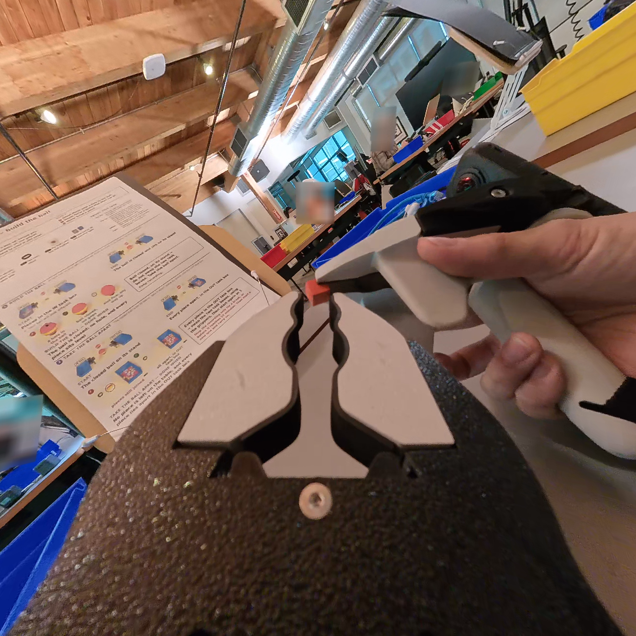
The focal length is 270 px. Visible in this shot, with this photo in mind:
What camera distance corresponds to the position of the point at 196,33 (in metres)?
3.007

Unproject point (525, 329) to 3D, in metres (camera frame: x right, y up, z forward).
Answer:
(0.099, -0.006, 0.128)

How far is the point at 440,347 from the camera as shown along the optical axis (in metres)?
0.272

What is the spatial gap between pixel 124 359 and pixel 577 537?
1.489 feet

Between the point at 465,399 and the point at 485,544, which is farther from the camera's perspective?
the point at 465,399

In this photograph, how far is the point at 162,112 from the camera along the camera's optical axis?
12.909ft

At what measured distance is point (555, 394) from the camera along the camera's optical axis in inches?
4.49

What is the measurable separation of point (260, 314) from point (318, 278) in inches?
1.73

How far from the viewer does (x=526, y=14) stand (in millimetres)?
2105

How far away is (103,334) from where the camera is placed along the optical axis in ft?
1.227

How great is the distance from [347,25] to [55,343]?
659.8cm

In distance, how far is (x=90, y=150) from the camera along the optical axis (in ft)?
11.490

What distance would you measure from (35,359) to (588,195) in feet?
1.838

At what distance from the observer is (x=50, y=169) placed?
129.72 inches

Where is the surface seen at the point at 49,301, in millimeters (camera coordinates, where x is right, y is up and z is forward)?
(-385, 23, 384)

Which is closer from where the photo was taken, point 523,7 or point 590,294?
point 590,294

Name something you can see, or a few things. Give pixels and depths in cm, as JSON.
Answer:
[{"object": "red block", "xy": [317, 292], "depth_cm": 14.0}]

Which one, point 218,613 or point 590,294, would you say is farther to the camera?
point 590,294
